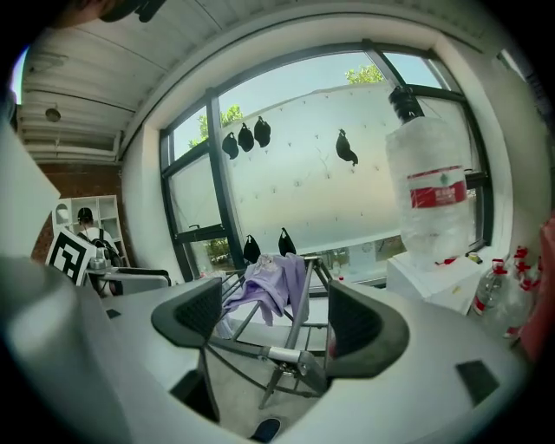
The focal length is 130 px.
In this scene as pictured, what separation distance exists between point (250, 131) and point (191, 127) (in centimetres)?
86.5

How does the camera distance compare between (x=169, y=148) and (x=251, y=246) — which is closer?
(x=251, y=246)

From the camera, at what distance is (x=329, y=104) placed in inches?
30.06

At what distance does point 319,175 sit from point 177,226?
1.617m

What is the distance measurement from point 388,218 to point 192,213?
5.782 feet

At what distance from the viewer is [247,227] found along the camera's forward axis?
1.114 metres

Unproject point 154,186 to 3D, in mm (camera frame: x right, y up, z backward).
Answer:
(-1408, 371, -1206)

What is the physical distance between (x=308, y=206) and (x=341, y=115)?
0.737 metres

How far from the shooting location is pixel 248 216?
3.594 ft

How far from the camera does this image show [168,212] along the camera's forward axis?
1327 mm

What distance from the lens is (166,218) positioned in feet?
4.335

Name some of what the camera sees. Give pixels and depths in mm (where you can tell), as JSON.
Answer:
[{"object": "rack", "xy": [295, 346]}, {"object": "purple garment", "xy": [273, 286], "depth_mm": 440}]

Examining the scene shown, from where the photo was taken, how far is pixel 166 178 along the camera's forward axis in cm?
130.4

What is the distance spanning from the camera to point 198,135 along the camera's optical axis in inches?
45.44

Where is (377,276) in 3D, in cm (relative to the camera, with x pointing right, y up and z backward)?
(84.8, -47.5, -85.6)

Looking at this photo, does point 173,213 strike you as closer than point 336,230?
No

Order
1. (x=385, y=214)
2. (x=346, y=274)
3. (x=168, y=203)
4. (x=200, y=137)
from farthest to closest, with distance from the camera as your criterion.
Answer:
(x=168, y=203) → (x=200, y=137) → (x=346, y=274) → (x=385, y=214)

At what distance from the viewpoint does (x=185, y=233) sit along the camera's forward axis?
1287 millimetres
